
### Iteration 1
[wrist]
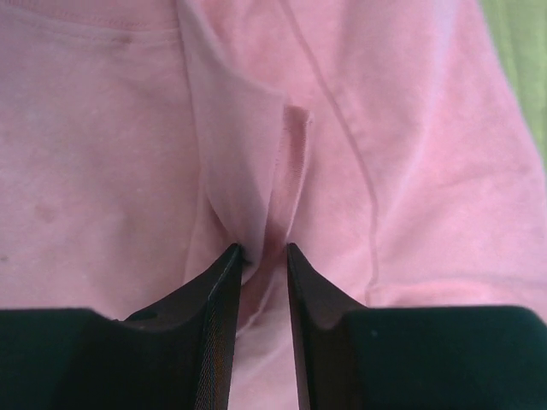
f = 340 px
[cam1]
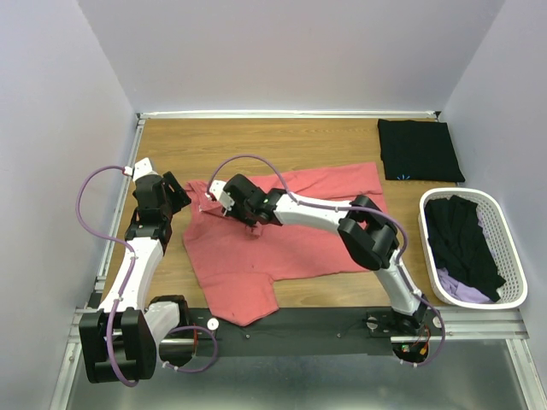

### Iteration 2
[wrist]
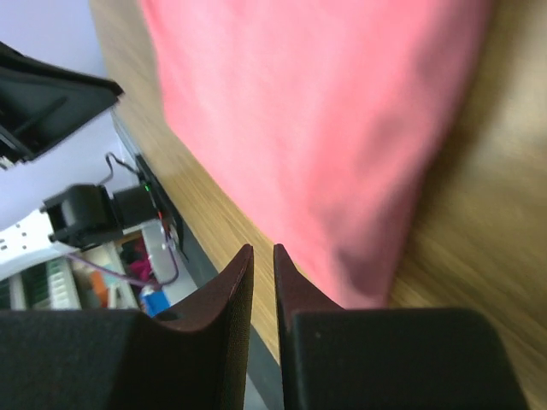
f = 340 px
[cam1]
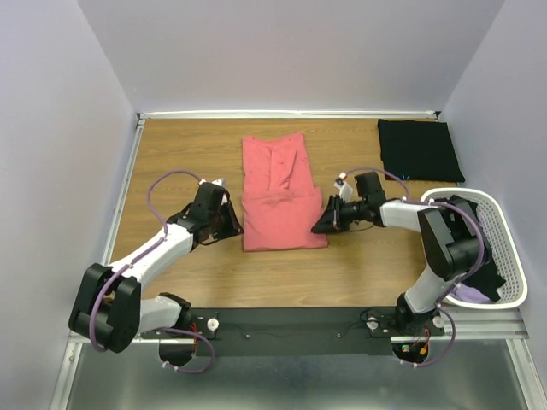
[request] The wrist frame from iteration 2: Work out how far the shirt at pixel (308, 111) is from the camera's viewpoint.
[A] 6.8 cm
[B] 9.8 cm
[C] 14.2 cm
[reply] C
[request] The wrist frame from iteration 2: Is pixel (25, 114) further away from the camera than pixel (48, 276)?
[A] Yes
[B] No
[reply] B
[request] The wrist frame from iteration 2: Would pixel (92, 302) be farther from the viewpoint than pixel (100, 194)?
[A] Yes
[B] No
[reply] A
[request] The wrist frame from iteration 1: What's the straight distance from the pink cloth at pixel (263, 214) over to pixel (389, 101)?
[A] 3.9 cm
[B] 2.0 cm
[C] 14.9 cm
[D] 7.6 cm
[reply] D
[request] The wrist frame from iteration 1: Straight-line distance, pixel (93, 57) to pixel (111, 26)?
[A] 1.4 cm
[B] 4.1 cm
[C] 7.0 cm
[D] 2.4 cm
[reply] A
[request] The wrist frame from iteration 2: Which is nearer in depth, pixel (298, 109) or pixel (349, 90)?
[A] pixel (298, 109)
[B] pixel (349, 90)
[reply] B
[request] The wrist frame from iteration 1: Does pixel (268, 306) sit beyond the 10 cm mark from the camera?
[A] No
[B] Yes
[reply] B
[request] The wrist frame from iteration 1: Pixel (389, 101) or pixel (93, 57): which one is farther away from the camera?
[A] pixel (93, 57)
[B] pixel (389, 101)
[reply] B
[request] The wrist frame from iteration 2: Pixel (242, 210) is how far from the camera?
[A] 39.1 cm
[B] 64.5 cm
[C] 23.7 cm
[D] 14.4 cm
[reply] C
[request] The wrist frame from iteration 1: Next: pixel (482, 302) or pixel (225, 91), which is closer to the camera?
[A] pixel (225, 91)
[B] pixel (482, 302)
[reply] A
